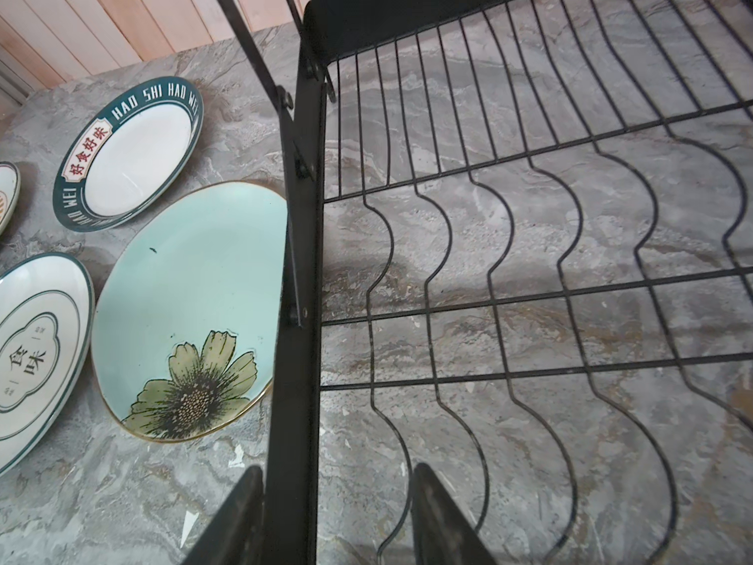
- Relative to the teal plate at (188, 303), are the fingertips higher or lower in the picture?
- lower
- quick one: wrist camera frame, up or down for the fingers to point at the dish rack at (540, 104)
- up
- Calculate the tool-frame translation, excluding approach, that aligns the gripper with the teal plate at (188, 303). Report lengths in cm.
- 11.9 centimetres left and 4.4 centimetres down
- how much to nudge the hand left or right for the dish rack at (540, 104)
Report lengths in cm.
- 14.7 centimetres right
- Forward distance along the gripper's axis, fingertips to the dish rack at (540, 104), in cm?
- 20.2 centimetres
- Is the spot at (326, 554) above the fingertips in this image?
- no
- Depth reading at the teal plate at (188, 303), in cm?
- 27.6 centimetres
